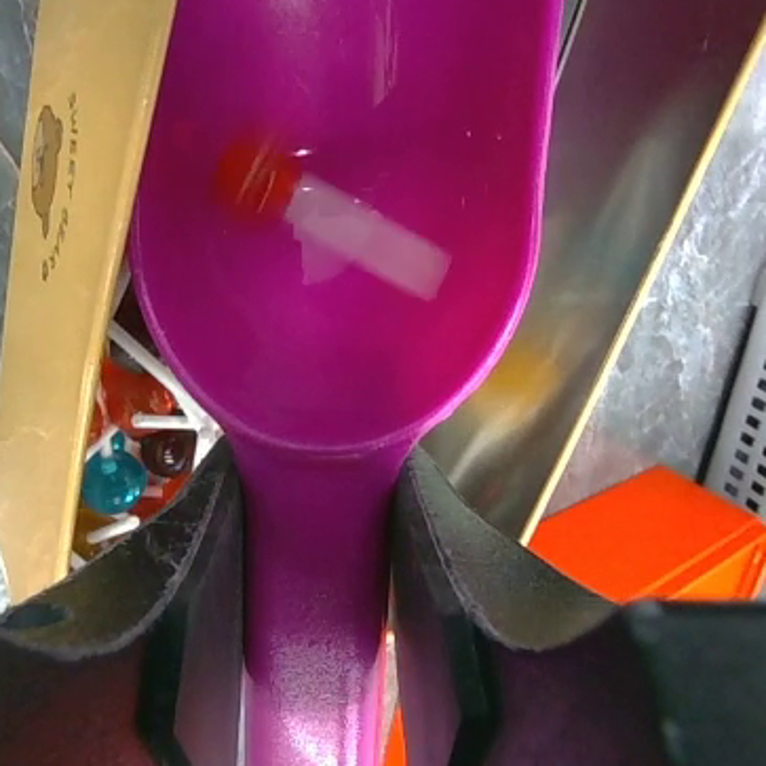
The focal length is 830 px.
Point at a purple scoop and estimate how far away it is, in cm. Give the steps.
Location: (366, 32)
Endpoints: (147, 311), (501, 348)
Apparent size = sqrt((501 - 147)^2 + (348 - 311)^2) = 356 px
Actual size ≈ 4.7 cm
Depth = focal length * actual size / apparent size = 830 * 4.7 / 356 = 11.0 cm
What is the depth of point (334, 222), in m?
0.110
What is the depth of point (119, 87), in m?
0.104
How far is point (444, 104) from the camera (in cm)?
10.6
